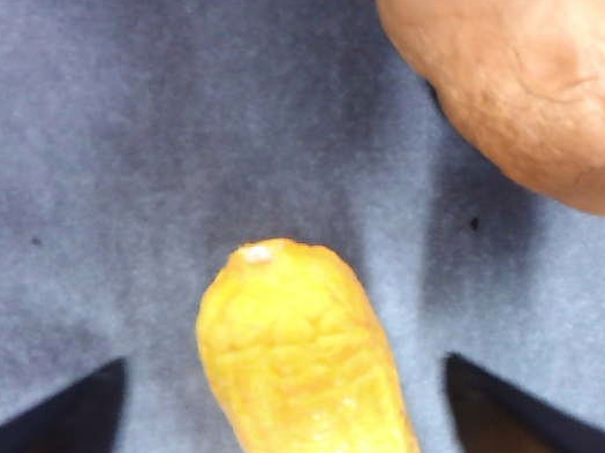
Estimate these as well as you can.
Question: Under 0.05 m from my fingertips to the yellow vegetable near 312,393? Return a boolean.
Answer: True

